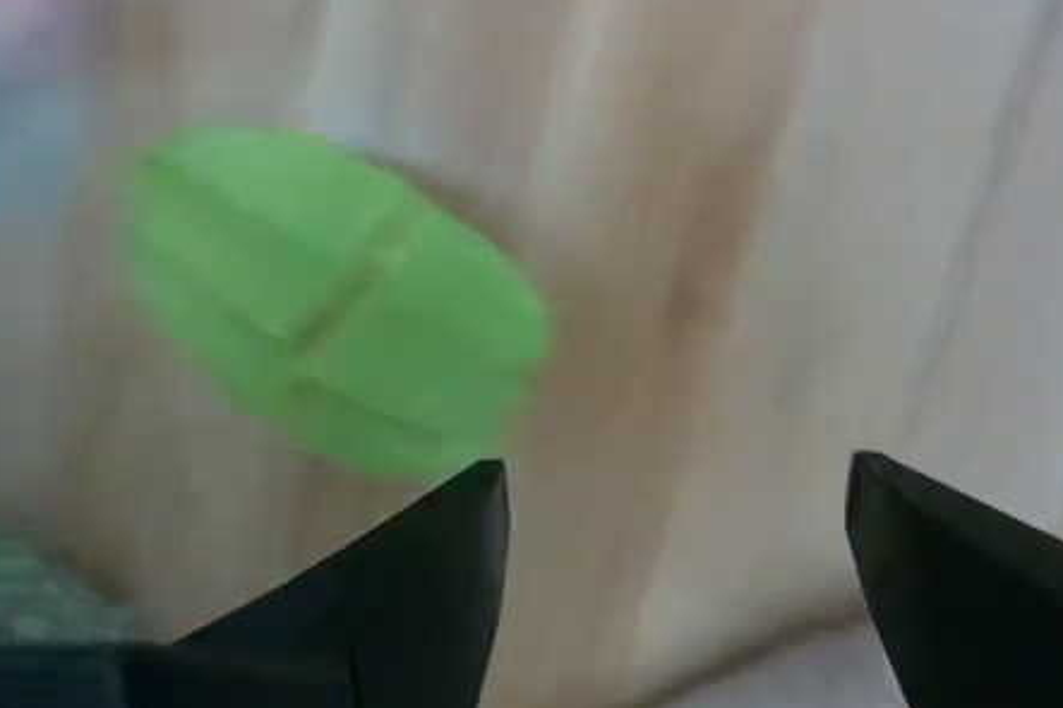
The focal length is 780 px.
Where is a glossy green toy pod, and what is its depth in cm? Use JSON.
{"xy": [358, 315], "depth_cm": 11.8}
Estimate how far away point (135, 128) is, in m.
0.149
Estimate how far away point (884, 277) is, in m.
0.161
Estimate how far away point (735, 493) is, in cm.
16.8
